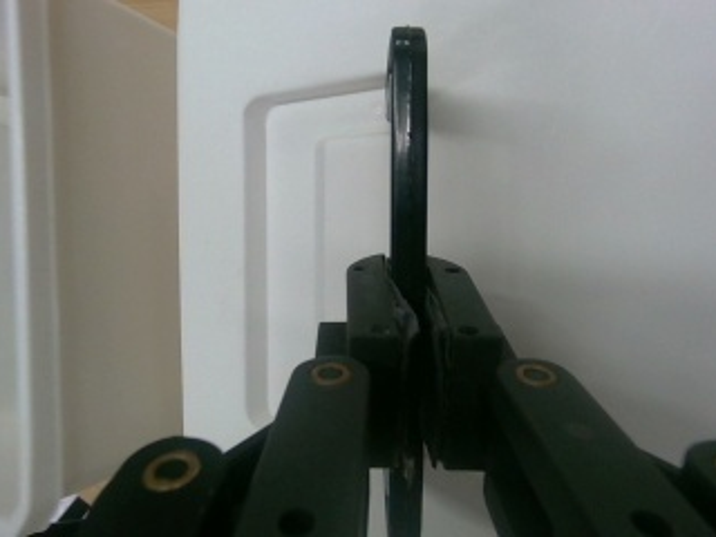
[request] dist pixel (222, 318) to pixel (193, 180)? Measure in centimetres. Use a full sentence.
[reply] Measured in 3D, the distance from pixel (222, 318) to pixel (193, 180) is 7.2 cm.
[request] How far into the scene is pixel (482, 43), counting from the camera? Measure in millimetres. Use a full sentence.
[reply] In this image, the depth of pixel (482, 43) is roughly 186 mm.
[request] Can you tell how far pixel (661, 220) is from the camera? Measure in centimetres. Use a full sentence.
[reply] Looking through the camera, pixel (661, 220) is about 15.8 cm away.
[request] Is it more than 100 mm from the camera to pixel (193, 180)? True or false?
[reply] true
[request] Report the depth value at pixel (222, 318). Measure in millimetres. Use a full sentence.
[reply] In this image, the depth of pixel (222, 318) is roughly 240 mm.
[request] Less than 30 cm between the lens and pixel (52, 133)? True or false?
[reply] true
